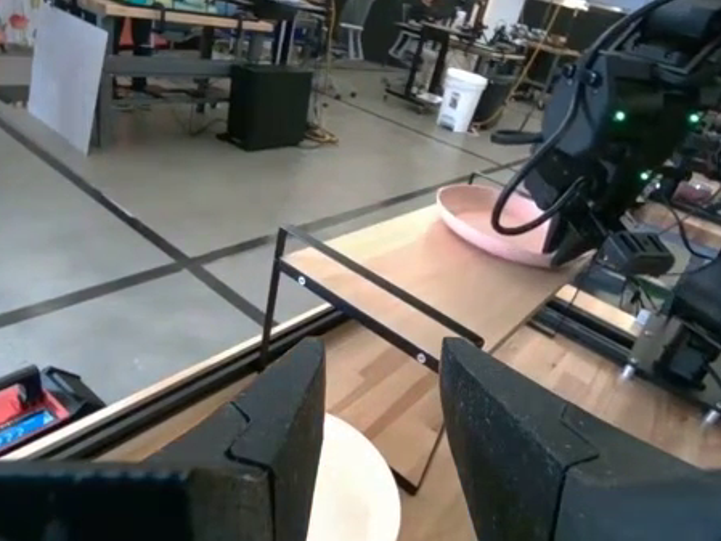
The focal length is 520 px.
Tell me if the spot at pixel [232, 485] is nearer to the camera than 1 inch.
no
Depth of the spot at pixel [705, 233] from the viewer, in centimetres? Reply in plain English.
The spot at pixel [705, 233] is at a depth of 156.3 centimetres.
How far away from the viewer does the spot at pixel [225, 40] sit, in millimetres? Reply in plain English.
Seen from the camera, the spot at pixel [225, 40] lies at a depth of 3913 millimetres.
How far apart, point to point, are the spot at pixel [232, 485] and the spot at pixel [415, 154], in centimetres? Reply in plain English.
A straight line from the spot at pixel [232, 485] to the spot at pixel [415, 154] would be 485.4 centimetres long.
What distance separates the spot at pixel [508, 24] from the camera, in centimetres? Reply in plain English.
The spot at pixel [508, 24] sits 501.2 centimetres from the camera.
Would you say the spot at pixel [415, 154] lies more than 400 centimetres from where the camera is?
yes
